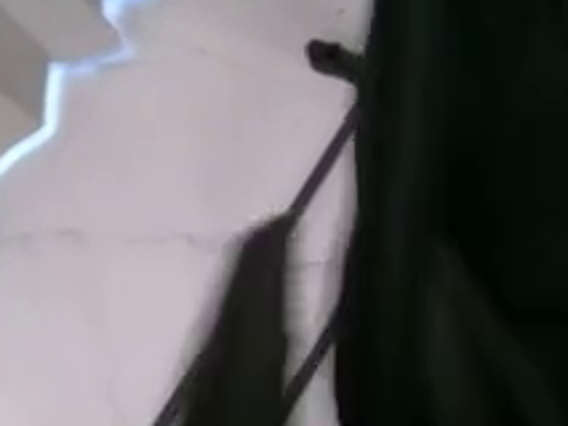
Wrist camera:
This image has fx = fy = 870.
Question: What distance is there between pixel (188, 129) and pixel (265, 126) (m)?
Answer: 0.13 m.

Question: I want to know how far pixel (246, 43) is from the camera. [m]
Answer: 1.39 m.

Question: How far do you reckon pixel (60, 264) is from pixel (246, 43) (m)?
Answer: 0.45 m.

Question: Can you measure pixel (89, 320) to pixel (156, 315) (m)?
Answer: 0.11 m.

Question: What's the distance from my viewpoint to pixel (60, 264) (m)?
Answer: 1.31 m.

